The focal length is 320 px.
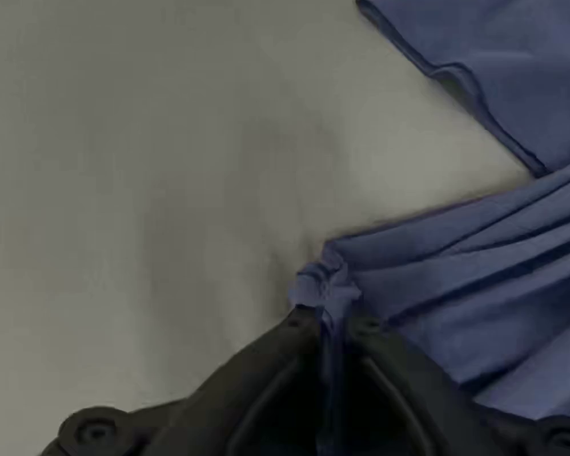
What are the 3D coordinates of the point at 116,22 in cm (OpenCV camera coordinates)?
(-14.2, -15.5, 20.3)

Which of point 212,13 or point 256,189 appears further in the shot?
point 212,13

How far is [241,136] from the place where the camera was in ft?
0.485

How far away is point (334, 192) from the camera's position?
13.2cm

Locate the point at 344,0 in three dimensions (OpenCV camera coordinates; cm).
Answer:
(3.3, -14.0, 16.4)

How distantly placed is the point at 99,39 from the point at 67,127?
0.084 meters

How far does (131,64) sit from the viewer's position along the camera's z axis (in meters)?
0.180

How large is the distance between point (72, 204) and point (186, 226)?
7.7 cm

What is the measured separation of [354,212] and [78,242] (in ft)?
0.457

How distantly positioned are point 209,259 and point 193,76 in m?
0.104

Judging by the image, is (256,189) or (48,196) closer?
(256,189)

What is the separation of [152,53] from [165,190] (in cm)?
10.3

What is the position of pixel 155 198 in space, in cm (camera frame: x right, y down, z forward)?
(-6.2, -1.2, 14.7)

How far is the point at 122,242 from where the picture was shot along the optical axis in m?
0.145

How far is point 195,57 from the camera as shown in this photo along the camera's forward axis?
17.0cm

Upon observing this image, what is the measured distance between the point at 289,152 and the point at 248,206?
0.030 meters

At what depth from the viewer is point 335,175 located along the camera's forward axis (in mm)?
134

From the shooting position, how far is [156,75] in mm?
172

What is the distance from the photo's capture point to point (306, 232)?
0.425ft

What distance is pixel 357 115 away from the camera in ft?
0.459
